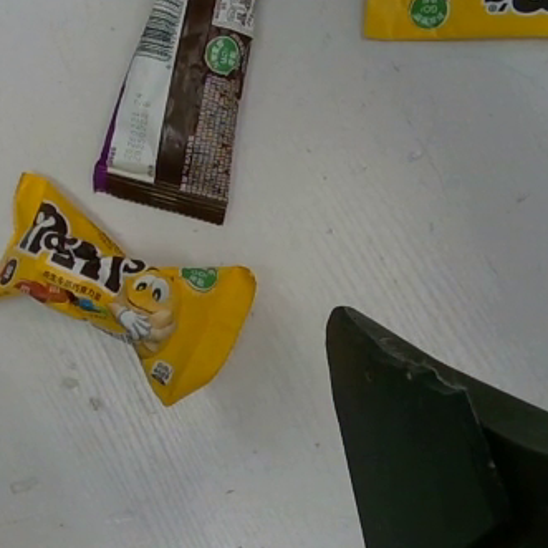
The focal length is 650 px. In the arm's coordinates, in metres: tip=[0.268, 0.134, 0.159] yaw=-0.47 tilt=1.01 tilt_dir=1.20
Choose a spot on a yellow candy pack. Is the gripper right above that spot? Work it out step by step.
Yellow candy pack: pixel (181, 315)
Where the gripper would land: (205, 323)
Gap right in the image ≈ -0.009 m
Gap up in the image ≈ 0.004 m
Image right, in the arm's axes = (cos(yaw), sin(yaw)) = (cos(-0.47), sin(-0.47)) = (0.892, -0.453)
Image up, in the arm's axes = (-sin(yaw), cos(yaw)) = (0.453, 0.892)
Move = gap right * image right + gap up * image up = -0.009 * (0.892, -0.453) + 0.004 * (0.453, 0.892) = (-0.006, 0.008) m
Target = tip + move = (0.268, 0.134) + (-0.006, 0.008) = (0.262, 0.142) m
Length of the move = sqrt((-0.006)^2 + 0.008^2) = 0.010 m
Lined up (within 0.02 m)? 0.010 < 0.02, so yes
